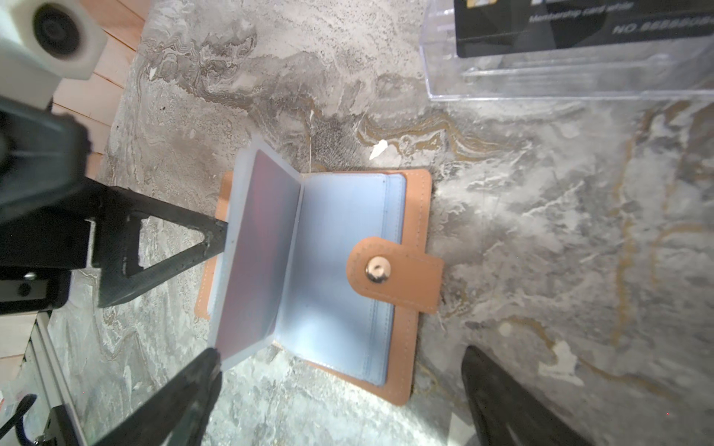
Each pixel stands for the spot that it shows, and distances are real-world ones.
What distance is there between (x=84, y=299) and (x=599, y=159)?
0.52 m

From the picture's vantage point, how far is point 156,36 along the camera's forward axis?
0.37 metres

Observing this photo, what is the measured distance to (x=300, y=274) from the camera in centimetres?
14.3

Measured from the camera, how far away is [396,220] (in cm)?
12.4

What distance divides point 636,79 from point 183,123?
1.130 ft

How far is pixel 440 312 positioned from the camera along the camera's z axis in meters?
0.11

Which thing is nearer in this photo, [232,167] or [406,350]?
[406,350]

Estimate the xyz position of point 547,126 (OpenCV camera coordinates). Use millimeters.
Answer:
(88, -37, 106)

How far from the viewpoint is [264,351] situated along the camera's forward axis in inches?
6.38

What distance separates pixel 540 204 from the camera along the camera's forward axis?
0.10 metres

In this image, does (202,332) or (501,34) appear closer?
(501,34)

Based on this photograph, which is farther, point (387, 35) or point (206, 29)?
point (206, 29)

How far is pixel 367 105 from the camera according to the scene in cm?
15.5

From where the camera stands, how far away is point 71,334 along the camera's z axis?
13.09 inches

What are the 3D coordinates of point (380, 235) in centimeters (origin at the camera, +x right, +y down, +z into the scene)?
(1.9, 0.7, 12.5)

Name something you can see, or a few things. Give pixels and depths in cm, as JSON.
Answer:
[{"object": "tan card holder", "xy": [419, 216], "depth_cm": 12.2}]

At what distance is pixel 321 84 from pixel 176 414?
0.18 m

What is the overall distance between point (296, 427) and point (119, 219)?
0.15 m
